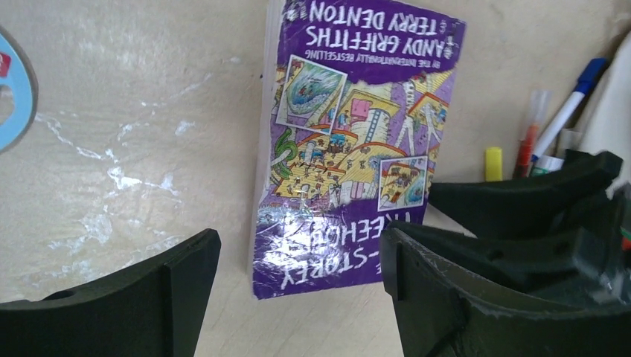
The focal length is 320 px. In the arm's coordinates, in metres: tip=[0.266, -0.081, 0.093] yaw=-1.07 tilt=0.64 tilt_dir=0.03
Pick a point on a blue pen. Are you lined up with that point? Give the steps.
Blue pen: at (588, 79)
Spot straight below the gripper: (277, 198)
Error right in the image ≈ 0.279 m
Error up in the image ≈ 0.077 m
Image right, in the arm's axes = (cos(yaw), sin(yaw)) = (cos(-1.07), sin(-1.07)) = (0.480, -0.877)
Image up, in the arm's axes = (-sin(yaw), cos(yaw)) = (0.877, 0.480)
Move = error right × image right + error up × image up = 0.279 × (0.480, -0.877) + 0.077 × (0.877, 0.480) = (0.201, -0.208) m
Goal = tip + move = (0.266, -0.081) + (0.201, -0.208) = (0.467, -0.289) m
Length of the move = √(0.201² + (-0.208)²) = 0.289 m
Lined up (within 0.02 m)? 0.289 ≥ 0.02, so no
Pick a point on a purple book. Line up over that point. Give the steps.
Purple book: at (360, 74)
Spot straight below the gripper: (277, 198)
Error right in the image ≈ 0.052 m
Error up in the image ≈ 0.076 m
Image right, in the arm's axes = (cos(yaw), sin(yaw)) = (cos(-1.07), sin(-1.07)) = (0.480, -0.877)
Image up, in the arm's axes = (-sin(yaw), cos(yaw)) = (0.877, 0.480)
Move = error right × image right + error up × image up = 0.052 × (0.480, -0.877) + 0.076 × (0.877, 0.480) = (0.092, -0.009) m
Goal = tip + move = (0.266, -0.081) + (0.092, -0.009) = (0.358, -0.090) m
Length of the move = √(0.092² + (-0.009)²) = 0.092 m
Lined up already (within 0.02 m)? 0.092 ≥ 0.02, so no
